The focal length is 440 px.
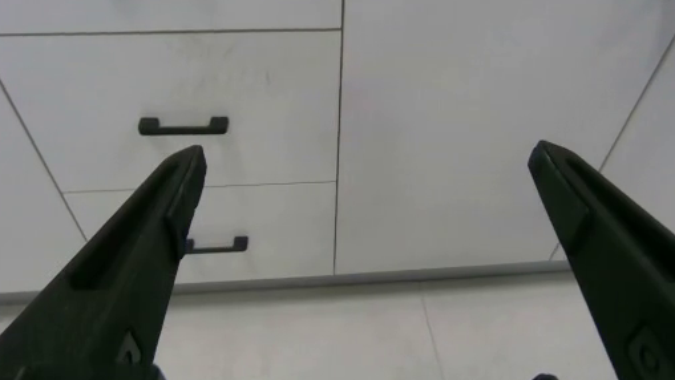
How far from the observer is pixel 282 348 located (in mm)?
771

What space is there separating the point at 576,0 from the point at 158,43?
455 mm

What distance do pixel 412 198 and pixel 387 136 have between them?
0.416ft

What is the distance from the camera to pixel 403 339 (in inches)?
31.06

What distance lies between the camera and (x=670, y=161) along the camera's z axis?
2.141 ft

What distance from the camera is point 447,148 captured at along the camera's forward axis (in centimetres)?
59.1

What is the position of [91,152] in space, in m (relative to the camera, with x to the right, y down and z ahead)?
(-0.309, -0.048, 0.543)

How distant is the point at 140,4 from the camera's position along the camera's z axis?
434 mm

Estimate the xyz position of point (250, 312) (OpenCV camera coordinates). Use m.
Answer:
(-0.162, 0.229, 0.814)

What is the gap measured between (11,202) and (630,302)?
2.303 ft

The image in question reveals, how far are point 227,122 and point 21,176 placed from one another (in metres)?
0.281

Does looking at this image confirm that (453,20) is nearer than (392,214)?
Yes

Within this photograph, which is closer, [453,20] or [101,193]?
[453,20]

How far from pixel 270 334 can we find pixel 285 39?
1.754ft

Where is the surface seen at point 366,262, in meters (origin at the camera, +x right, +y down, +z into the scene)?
(0.049, 0.123, 0.741)

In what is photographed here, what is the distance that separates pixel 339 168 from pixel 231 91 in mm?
177

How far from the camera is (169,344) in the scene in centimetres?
76.5

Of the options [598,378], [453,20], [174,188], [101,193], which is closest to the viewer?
[174,188]

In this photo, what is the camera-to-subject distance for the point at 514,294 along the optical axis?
0.855m

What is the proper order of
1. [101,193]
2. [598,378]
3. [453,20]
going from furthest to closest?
[598,378] → [101,193] → [453,20]

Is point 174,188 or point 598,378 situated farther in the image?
point 598,378

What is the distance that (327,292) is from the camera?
33.31 inches

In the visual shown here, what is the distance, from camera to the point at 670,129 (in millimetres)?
609
